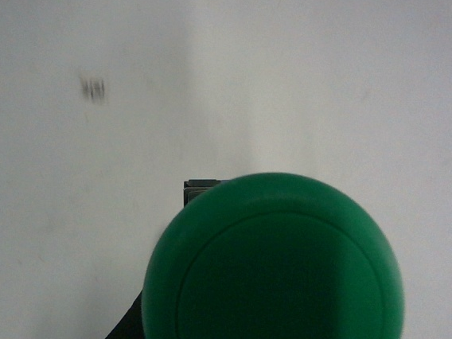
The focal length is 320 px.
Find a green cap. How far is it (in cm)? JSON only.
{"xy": [272, 271], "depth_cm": 6.3}
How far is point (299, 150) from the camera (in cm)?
20.1
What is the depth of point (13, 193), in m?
0.175
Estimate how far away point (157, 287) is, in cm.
6.4
